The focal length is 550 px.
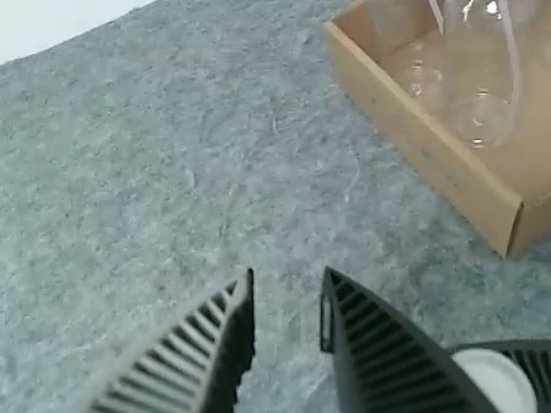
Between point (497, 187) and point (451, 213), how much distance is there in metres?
0.050

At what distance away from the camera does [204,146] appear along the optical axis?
321mm

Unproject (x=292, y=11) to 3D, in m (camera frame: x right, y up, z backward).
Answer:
(0.011, 0.127, -0.359)

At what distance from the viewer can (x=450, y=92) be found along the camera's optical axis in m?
0.294

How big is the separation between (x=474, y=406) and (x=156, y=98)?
0.306m

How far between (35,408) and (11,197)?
132 mm

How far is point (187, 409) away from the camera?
0.284ft

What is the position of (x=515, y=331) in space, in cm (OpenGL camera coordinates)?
(10.2, -5.3, -23.1)

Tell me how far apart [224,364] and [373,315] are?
0.031m

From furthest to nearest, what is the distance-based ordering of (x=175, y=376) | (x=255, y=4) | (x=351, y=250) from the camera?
(x=255, y=4) → (x=351, y=250) → (x=175, y=376)

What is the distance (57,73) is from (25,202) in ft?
0.335

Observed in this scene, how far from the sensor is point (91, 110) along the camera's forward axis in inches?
14.32

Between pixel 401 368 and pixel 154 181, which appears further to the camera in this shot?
pixel 154 181

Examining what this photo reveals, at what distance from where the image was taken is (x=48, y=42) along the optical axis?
16.43 inches

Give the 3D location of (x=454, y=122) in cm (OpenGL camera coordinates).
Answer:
(9.5, 4.5, -28.9)

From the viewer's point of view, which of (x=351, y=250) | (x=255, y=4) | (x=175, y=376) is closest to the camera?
(x=175, y=376)

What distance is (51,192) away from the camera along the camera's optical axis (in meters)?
0.339

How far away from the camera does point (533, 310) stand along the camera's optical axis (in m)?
0.233

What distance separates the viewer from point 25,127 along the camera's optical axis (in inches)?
14.74

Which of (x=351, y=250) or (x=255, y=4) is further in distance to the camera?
(x=255, y=4)

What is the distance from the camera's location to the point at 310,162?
29.7 cm

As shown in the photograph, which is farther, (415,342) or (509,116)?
(509,116)
